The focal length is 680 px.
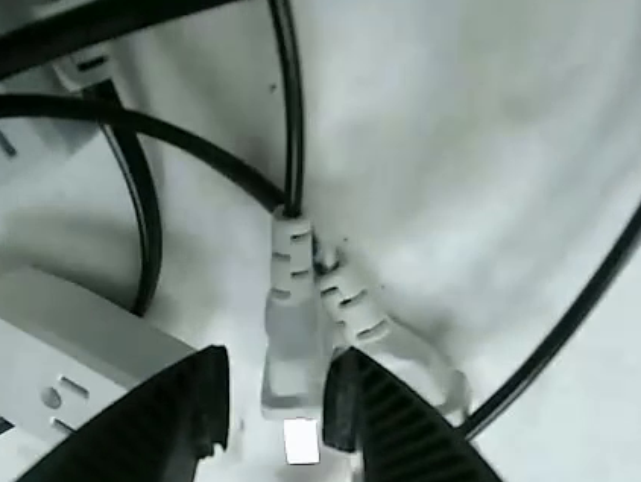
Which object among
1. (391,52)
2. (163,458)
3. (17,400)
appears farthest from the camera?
(17,400)

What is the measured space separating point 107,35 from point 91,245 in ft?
0.22

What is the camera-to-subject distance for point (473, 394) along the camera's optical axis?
0.15m

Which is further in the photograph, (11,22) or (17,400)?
(17,400)

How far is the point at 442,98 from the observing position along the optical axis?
0.395ft

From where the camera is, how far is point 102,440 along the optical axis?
0.10 metres

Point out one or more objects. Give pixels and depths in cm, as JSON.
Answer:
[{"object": "single outlet block", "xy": [56, 358], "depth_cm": 13.0}, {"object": "white two-prong plug", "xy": [289, 336], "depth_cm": 12.9}]

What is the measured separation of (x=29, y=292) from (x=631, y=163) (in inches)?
4.58

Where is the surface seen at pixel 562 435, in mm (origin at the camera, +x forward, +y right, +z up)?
(154, 53, -43)

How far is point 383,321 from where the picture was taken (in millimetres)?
139

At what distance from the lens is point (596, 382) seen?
14.5 centimetres

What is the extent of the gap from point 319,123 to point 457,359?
0.06 metres

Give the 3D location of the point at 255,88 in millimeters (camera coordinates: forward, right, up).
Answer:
(124, -12, 27)

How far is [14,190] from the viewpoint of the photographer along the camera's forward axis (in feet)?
0.39

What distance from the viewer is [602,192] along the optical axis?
0.12 m

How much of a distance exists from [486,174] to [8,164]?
0.274ft

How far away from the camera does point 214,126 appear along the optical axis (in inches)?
5.06

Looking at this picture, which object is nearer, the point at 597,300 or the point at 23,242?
the point at 597,300
